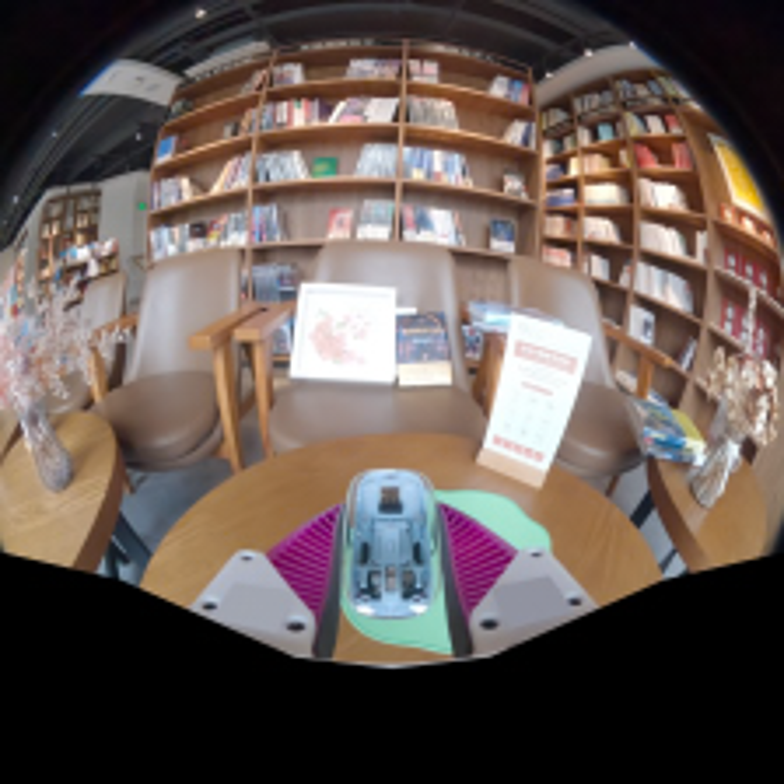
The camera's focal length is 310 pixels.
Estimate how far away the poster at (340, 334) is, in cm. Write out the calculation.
Actual span ≈ 28.6 cm
Edge pixels: (295, 334), (393, 334)
Span in the image = 393 - 295 = 98 px
Depth = focal length * actual span / span in the image = 310 * 28.6 / 98 = 90.5 cm
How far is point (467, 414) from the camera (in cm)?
73.3
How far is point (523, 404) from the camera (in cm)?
37.3
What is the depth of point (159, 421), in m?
0.61
